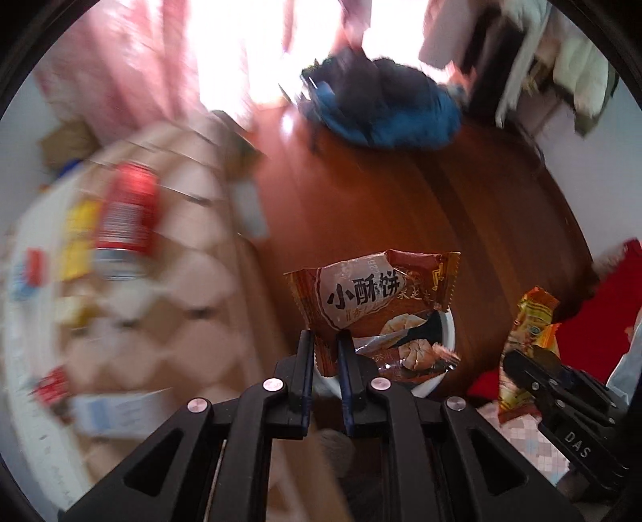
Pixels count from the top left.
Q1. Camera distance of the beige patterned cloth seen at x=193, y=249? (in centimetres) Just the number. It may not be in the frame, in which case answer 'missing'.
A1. 20.8

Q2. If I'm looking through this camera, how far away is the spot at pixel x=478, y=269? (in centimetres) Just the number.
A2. 73.5

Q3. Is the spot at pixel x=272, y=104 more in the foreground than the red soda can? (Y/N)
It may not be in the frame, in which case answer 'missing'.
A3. N

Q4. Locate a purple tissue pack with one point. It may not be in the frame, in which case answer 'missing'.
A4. missing

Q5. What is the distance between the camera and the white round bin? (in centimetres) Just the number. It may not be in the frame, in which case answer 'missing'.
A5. 37.7

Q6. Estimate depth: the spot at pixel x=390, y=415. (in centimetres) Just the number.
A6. 6.2

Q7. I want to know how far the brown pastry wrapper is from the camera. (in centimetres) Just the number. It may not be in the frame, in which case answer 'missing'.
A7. 11.4

